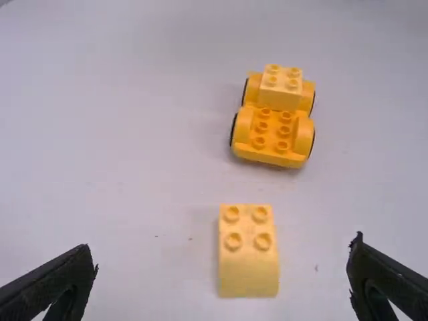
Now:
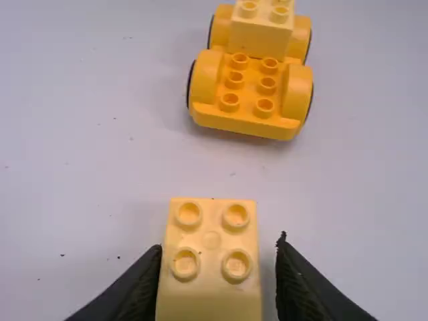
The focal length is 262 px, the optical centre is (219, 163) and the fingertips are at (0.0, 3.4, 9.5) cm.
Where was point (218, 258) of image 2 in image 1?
[252, 238]
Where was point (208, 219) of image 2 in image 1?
[244, 215]
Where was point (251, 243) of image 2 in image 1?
[271, 228]
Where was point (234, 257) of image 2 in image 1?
[261, 237]
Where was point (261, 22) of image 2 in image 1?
[280, 89]
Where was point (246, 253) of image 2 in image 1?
[268, 234]
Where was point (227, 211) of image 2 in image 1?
[255, 211]
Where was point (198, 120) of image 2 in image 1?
[238, 154]
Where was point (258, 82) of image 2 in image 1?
[278, 129]
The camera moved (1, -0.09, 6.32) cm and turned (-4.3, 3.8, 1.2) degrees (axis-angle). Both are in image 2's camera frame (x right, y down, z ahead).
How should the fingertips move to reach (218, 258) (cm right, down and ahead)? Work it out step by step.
In image 1: (252, 238)
Lens distortion: small
Corrected for the turn = (252, 238) rotated by (4.3, -3.8, -1.2) degrees = (235, 216)
Shift in y = 216 - 258 = -42 px
Pixels from centre = 216 - 163 = 53 px
Depth = (focal length * move down - pixels from centre * move ahead) / shift = (262 * (-0.09) - 53 * 6.32) / (-42) = (-23.58 - 334.96) / (-42) = -358.54 / (-42) = 8.5 cm
Right of the camera = (x - centre x) * depth / focal length = (218 - 219) * 8.5 / 262 = 0.0 cm
Down from the camera = (y - centre y) * depth / focal length = (258 - 163) * 8.5 / 262 = 3.1 cm
From the fingertips = (right, down, depth) - fingertips = (0.0, 3.1, 8.5) - (0.0, 3.4, 9.5) = (0.0, -0.3, -1.0) cm
Between the fingers? yes
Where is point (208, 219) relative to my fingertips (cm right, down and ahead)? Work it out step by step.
In image 1: (244, 215)
Lens distortion: small
Corrected for the turn = (244, 215) rotated by (4.3, -3.8, -1.2) degrees = (227, 194)
Shift in y = 194 - 219 = -25 px
Pixels from centre = 194 - 163 = 31 px
Depth = (focal length * move down - pixels from centre * move ahead) / shift = (262 * (-0.09) - 31 * 6.32) / (-25) = (-23.58 - 195.92) / (-25) = -219.5 / (-25) = 8.8 cm
Right of the camera = (x - centre x) * depth / focal length = (208 - 219) * 8.8 / 262 = -0.4 cm
Down from the camera = (y - centre y) * depth / focal length = (219 - 163) * 8.8 / 262 = 1.9 cm
From the fingertips = (right, down, depth) - fingertips = (-0.4, 1.9, 8.8) - (0.0, 3.4, 9.5) = (-0.4, -1.5, -0.7) cm
Between the fingers? maybe
